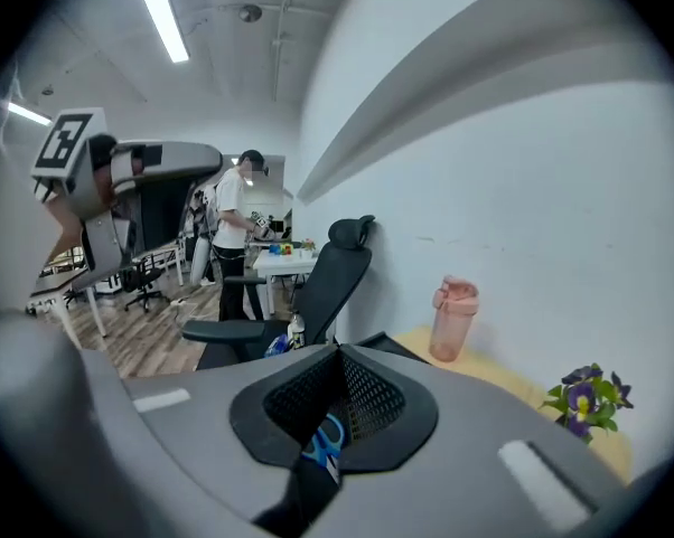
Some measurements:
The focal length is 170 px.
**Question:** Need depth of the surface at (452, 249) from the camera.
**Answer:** 0.391 m

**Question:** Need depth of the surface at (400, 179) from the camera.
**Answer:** 0.545 m

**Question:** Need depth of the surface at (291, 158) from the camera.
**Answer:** 2.169 m

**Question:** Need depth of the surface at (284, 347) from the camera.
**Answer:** 0.701 m

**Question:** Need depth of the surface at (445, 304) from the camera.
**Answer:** 0.275 m

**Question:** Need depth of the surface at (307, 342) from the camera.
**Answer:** 0.626 m

